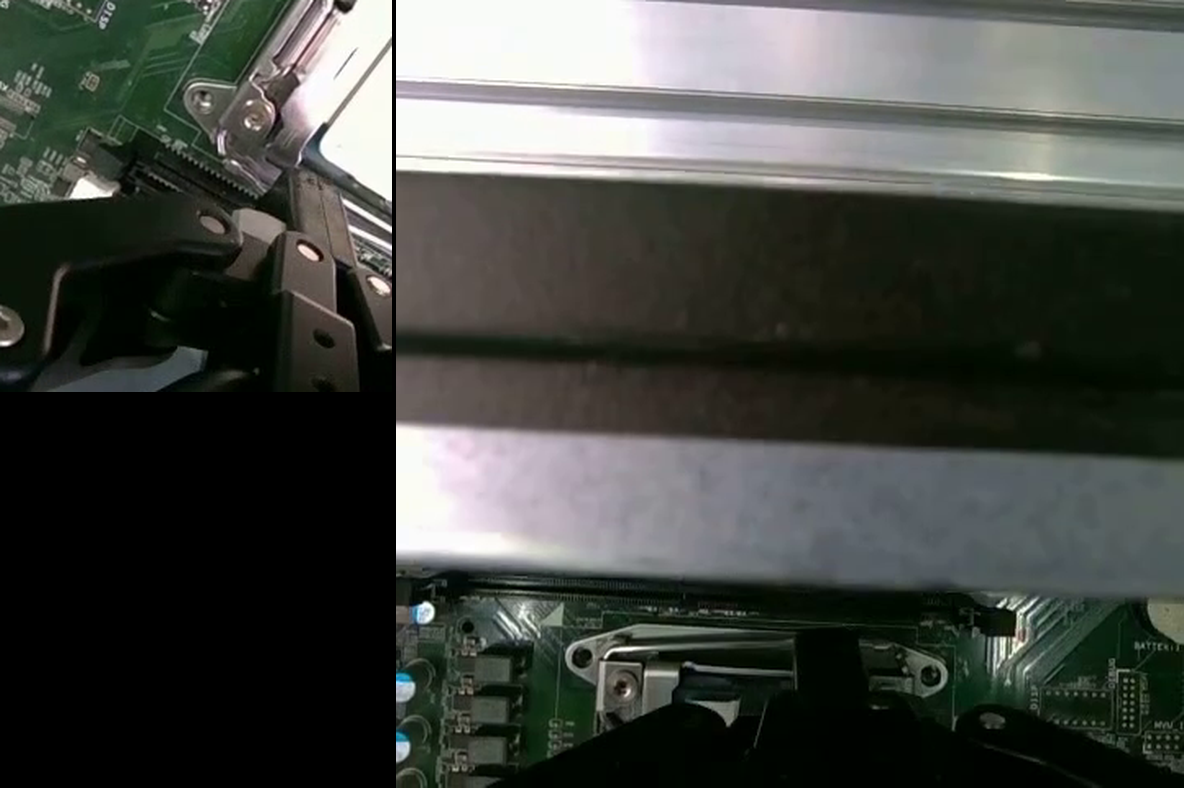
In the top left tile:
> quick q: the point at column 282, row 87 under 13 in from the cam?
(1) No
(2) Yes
2
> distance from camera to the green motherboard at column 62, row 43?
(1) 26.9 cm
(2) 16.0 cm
2
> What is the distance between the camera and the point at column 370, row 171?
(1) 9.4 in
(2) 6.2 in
2
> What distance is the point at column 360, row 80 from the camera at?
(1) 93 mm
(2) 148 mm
2
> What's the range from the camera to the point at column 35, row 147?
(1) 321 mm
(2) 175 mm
2
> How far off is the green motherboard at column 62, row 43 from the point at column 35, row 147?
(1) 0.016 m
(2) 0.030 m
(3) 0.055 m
2
